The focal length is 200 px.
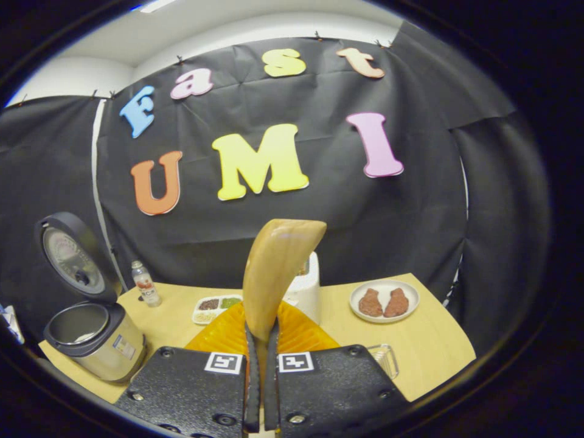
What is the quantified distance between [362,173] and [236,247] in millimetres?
594

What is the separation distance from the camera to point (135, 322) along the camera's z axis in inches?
15.31

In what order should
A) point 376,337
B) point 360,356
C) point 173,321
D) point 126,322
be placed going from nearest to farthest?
point 360,356
point 126,322
point 376,337
point 173,321

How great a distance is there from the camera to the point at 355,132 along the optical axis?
2.267 feet

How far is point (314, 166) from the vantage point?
72.3cm

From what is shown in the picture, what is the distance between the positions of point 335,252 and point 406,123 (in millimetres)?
721

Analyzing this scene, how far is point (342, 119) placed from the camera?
0.696m

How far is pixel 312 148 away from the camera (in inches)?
28.30

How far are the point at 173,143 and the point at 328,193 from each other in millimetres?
688

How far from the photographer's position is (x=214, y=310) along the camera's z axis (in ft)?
1.636

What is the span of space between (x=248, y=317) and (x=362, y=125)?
82.9 cm

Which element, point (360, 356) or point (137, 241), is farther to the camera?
point (137, 241)

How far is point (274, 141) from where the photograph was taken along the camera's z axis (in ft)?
2.374

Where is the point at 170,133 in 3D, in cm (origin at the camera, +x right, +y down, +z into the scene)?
(-51.3, -43.8, 66.1)

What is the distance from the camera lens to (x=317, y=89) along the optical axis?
69.2 cm

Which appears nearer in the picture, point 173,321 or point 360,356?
point 360,356

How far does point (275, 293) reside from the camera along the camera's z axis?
0.090 meters

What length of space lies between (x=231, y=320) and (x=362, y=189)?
711 millimetres

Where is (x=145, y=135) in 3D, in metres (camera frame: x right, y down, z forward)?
(-0.638, -0.442, 0.625)

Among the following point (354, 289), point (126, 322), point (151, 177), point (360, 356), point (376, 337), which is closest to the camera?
point (360, 356)

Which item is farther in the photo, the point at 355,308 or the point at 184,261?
the point at 184,261

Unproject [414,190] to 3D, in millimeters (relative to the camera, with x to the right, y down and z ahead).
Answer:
(522, -133, 699)

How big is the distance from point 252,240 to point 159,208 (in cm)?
43.2
